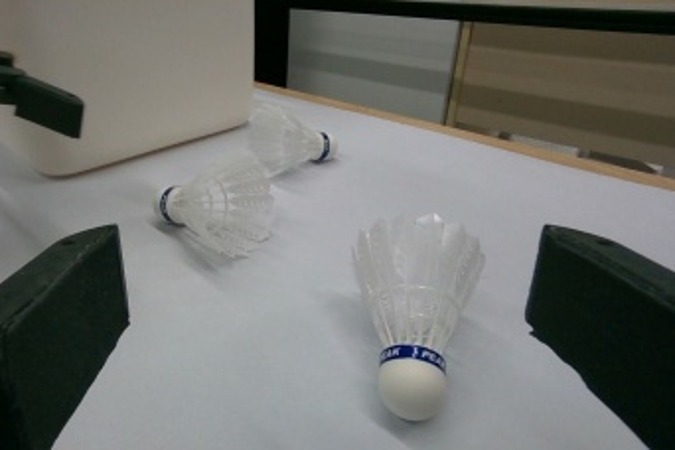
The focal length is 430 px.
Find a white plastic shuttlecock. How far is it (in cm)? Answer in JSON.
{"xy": [417, 255], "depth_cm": 18.6}
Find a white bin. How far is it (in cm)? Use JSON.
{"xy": [139, 42], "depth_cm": 35.5}
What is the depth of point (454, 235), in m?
0.188
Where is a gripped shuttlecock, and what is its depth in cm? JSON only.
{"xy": [287, 145], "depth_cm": 35.7}
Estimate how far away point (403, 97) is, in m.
1.540
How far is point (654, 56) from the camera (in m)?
1.082
